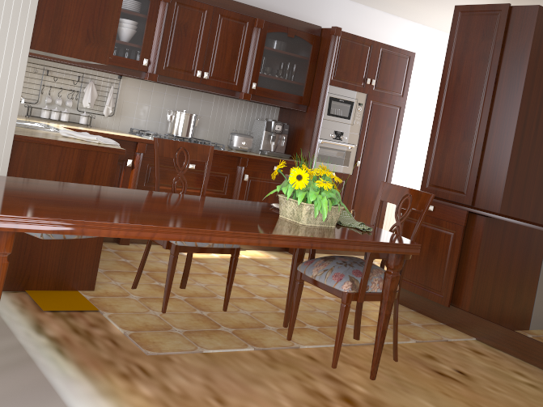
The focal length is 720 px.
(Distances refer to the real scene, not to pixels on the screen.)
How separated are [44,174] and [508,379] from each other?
8.84ft

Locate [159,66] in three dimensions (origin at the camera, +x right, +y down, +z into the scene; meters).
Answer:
(-0.86, -1.06, 5.53)

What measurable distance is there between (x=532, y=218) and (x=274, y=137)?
2381 millimetres

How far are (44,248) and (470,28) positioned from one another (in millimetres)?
3152

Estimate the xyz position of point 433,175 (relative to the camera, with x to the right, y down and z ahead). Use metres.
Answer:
(1.17, -0.20, 5.11)

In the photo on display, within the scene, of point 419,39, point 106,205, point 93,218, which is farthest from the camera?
point 419,39

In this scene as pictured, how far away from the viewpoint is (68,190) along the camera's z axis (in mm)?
2532

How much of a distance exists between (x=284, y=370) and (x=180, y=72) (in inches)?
117

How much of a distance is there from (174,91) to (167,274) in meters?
3.18

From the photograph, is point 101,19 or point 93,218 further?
point 101,19

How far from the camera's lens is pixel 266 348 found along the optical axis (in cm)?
366

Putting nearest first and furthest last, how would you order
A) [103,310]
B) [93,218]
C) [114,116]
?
[93,218], [103,310], [114,116]

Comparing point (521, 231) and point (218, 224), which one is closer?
point (218, 224)

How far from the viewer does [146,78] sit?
546cm

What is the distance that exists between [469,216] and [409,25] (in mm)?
3379

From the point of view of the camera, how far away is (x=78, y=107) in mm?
5728

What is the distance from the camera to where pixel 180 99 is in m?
6.18

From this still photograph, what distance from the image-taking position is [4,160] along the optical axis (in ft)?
12.0

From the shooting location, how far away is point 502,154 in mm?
4634

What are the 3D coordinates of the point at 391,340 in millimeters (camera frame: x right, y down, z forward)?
(695, 788, 4182)

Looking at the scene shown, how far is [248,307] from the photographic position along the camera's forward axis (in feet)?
14.3

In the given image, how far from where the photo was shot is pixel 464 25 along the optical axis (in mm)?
4966

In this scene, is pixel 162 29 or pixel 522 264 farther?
pixel 162 29
